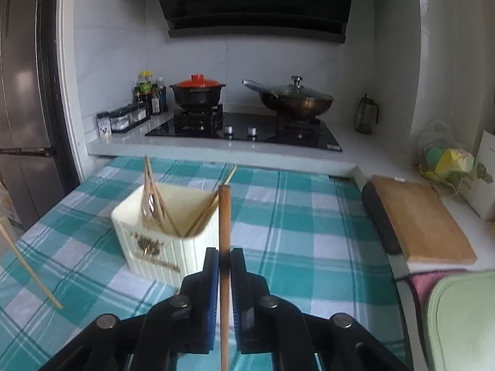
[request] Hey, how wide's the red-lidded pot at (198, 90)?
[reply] 204 mm
